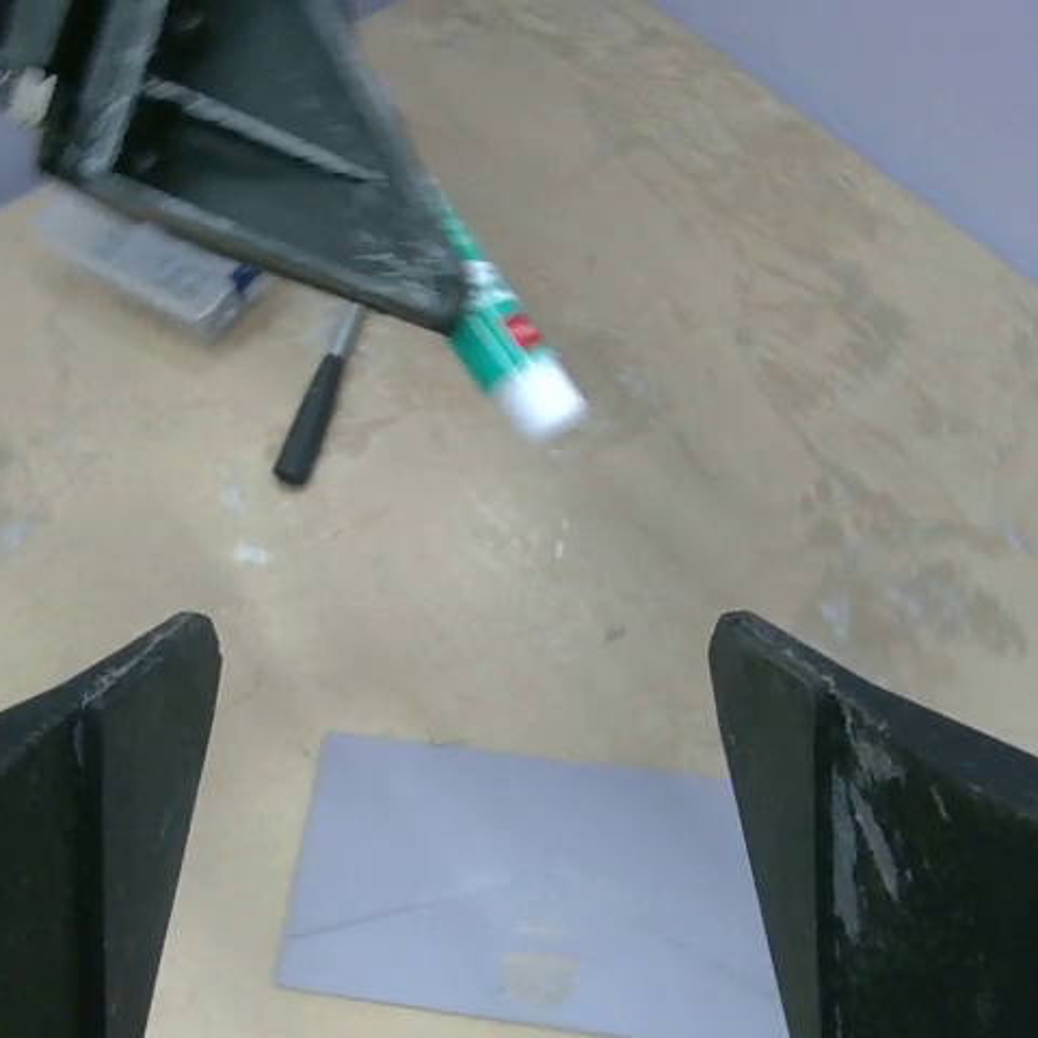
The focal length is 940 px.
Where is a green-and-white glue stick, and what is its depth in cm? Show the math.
Pixel: (500, 344)
Edges: (452, 347), (520, 302)
Apparent size = √((520 - 452)² + (347 - 302)²) = 82 px
Actual size ≈ 1.9 cm
Depth = focal length × actual size / apparent size = 940 × 1.9 / 82 = 21.8 cm
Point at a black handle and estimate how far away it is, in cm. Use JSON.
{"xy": [308, 431], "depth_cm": 51.1}
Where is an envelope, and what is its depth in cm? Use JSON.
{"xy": [524, 892], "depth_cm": 40.9}
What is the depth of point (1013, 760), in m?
0.094
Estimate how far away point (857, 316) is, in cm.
53.8
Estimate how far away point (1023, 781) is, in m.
0.089
